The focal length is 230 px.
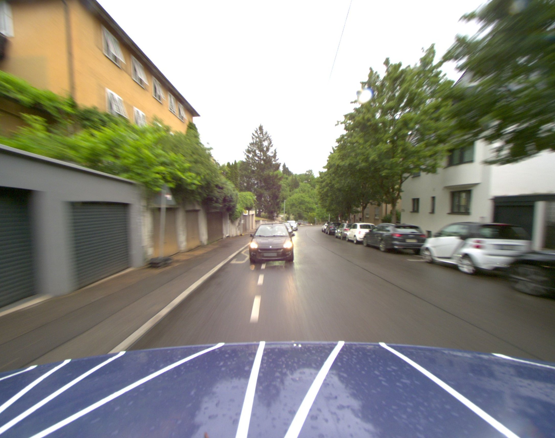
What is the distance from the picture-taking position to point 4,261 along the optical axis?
365 centimetres

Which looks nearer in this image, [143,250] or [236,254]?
[143,250]

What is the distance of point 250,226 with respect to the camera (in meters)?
32.9

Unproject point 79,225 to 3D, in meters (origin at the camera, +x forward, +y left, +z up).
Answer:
(5.01, 4.54, -0.14)

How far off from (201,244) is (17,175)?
32.9 ft

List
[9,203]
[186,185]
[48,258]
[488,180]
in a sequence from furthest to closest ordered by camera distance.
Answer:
[488,180], [186,185], [48,258], [9,203]

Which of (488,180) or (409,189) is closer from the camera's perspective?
(488,180)

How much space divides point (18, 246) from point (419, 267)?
1115 centimetres

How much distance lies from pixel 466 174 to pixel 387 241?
738 cm

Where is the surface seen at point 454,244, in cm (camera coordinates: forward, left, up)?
(768, -548, -82)

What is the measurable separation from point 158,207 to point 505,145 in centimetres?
1113

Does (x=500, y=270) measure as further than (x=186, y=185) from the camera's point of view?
No

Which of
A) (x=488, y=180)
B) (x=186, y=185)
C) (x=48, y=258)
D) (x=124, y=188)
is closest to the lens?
(x=48, y=258)

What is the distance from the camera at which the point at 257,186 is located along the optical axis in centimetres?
5152

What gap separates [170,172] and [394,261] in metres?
9.36

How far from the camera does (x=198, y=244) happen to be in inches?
508

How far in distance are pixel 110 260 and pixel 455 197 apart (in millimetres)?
19383

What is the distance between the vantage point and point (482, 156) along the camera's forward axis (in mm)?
13830

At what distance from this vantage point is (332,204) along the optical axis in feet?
120

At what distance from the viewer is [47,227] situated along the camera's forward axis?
163 inches

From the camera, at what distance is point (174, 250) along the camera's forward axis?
10.00m

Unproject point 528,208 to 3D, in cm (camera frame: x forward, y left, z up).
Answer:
(1160, -1153, 46)

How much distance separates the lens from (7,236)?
3739 mm
